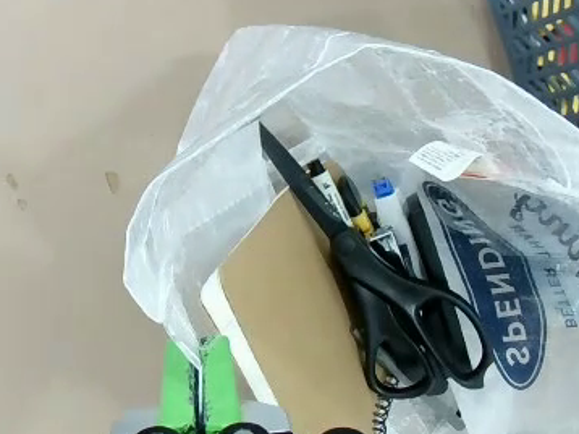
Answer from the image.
Operator: At what distance from the camera does the spot at 10,99 appear?
Robot: Seen from the camera, the spot at 10,99 lies at a depth of 31.0 cm.
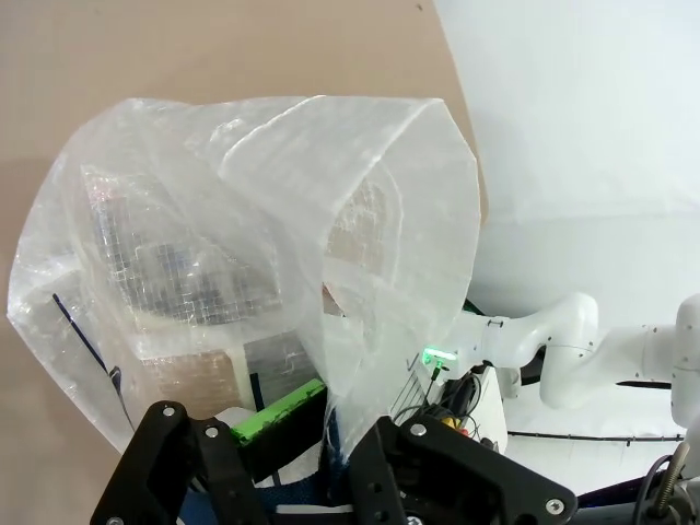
Operator: At what distance from the camera does the spot at 539,229 appear?
Robot: Seen from the camera, the spot at 539,229 lies at a depth of 145.2 cm.
